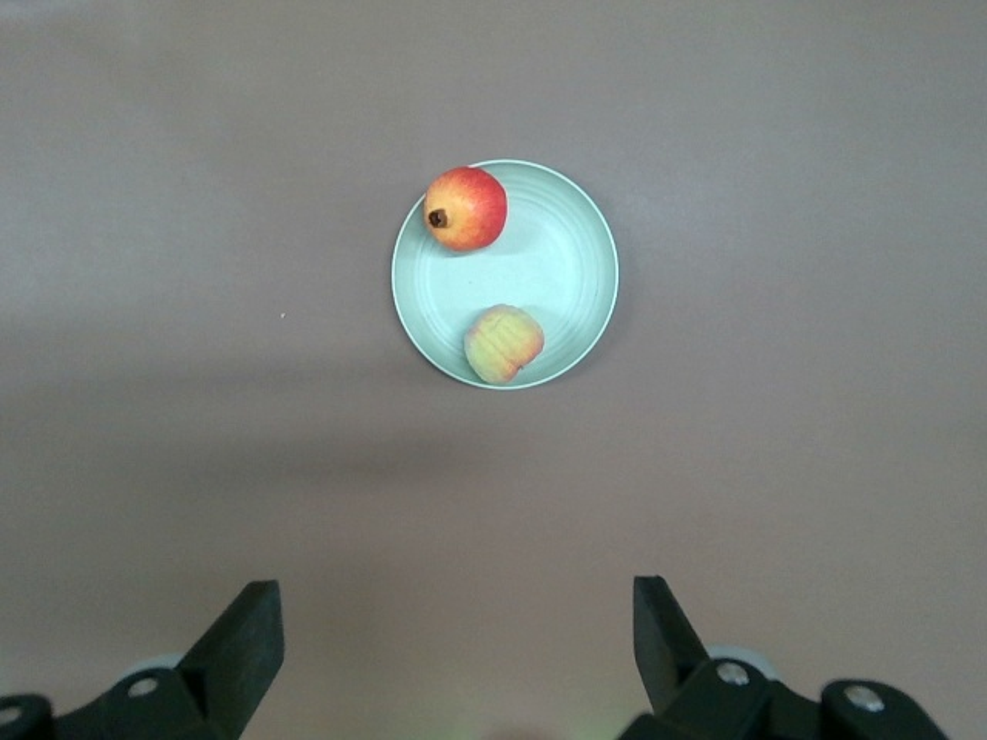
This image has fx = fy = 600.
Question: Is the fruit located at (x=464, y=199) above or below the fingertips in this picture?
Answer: In the picture, the fruit located at (x=464, y=199) is above the fingertips.

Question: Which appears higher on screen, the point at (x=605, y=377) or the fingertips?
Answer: In the picture, the point at (x=605, y=377) appears higher than the fingertips.

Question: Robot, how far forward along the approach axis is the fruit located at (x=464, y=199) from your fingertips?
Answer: 15 in ahead.

